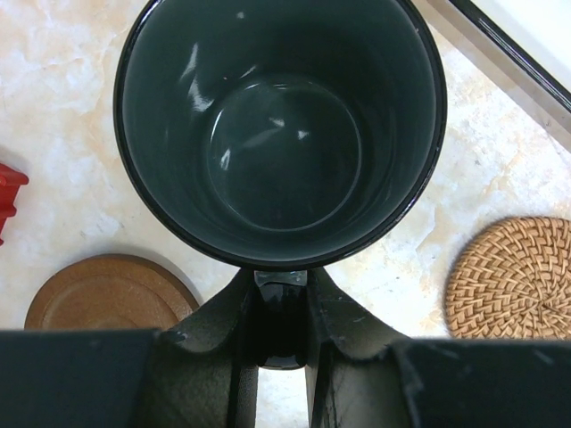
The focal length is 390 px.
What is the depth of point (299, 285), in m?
0.113
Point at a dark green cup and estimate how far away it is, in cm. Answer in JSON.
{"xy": [280, 107], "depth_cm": 14.3}
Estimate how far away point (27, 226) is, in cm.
22.9
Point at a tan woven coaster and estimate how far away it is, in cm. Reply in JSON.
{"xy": [540, 283], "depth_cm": 21.0}
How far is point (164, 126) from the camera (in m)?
0.119
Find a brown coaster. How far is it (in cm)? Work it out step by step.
Pixel: (114, 292)
Opposite edges: (37, 292), (189, 291)
Size in the image = √((189 - 37)² + (292 - 291)²) = 152 px
Real size ≈ 8.9 cm
Distance from the camera = focal length × real size / size in the image = 390 × 8.9 / 152 = 22.8 cm
